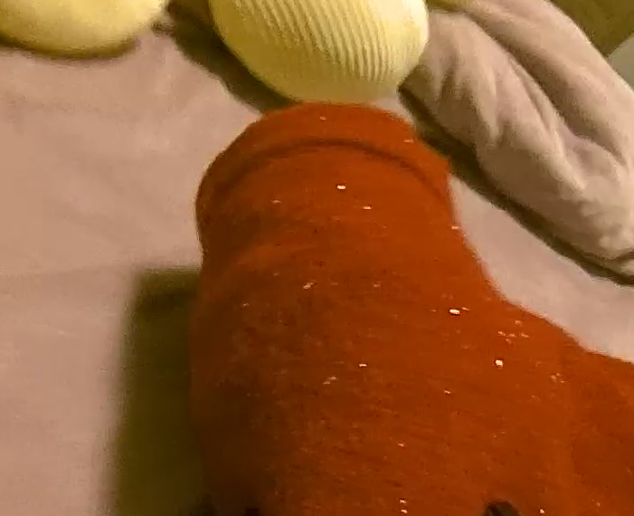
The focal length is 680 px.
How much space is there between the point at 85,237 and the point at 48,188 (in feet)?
0.094

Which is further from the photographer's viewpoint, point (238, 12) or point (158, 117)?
point (238, 12)

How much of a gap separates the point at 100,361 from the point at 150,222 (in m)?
0.081

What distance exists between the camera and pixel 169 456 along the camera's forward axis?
0.720 feet

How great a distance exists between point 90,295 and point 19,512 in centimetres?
9.2

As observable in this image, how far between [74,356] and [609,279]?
0.529 m

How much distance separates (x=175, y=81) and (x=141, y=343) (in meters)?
0.190

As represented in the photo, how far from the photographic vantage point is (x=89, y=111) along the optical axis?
1.032 feet

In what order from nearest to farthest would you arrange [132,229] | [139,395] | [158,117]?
1. [139,395]
2. [132,229]
3. [158,117]

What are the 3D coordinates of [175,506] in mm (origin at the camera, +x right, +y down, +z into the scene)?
(-48, 80, 208)

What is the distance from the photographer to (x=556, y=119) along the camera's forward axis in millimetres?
559

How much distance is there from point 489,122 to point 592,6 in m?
3.127

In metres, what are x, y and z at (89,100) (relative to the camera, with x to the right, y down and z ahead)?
(-0.114, -0.081, 0.321)

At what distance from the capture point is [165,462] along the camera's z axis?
0.218 m

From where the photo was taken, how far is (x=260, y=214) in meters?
0.211

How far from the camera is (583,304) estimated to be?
527 mm

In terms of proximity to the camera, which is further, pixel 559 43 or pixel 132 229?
pixel 559 43

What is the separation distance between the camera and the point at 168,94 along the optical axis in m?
0.364

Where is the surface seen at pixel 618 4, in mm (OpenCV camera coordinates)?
(1434, -1297, 2942)

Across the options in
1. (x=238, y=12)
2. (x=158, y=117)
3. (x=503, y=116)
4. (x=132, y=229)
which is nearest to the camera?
(x=132, y=229)

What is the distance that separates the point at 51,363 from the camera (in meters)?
0.215

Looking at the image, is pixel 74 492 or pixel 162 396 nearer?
pixel 74 492

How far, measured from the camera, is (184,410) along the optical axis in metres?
0.237
